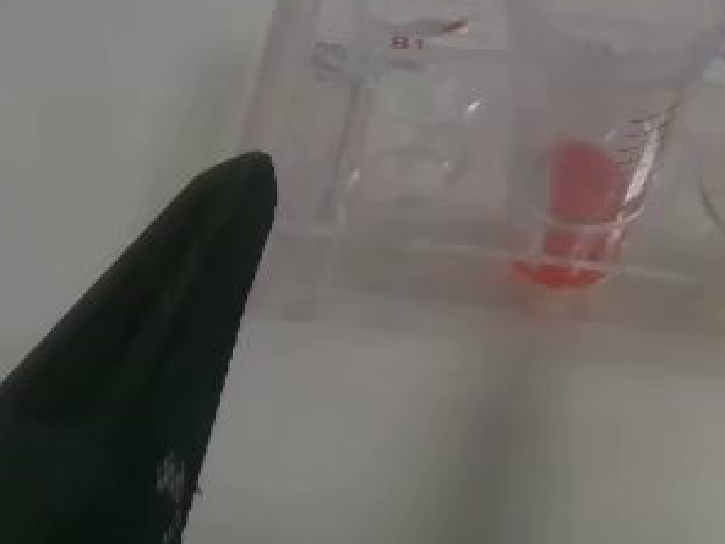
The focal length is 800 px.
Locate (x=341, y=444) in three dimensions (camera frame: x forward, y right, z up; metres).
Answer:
(0.204, -0.004, -0.043)

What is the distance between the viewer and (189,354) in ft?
0.31

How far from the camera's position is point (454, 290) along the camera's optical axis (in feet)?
0.69

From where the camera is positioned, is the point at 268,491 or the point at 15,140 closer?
the point at 268,491

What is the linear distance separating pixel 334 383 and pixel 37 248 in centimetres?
9.0

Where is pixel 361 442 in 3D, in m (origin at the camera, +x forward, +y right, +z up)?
(0.203, 0.001, -0.042)

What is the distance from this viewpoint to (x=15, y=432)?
0.259 feet

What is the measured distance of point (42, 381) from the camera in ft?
0.27

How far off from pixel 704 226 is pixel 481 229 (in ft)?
0.20

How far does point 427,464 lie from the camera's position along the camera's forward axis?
199mm

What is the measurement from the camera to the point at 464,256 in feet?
0.70

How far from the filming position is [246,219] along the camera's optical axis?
11.1cm

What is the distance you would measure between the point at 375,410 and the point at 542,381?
4.3cm

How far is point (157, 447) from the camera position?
0.285 ft

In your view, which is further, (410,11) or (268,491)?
(410,11)

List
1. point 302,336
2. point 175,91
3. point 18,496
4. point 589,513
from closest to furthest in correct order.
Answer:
point 18,496, point 589,513, point 302,336, point 175,91

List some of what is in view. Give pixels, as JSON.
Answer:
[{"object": "clear rack", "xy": [366, 94]}]

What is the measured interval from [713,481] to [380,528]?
82mm
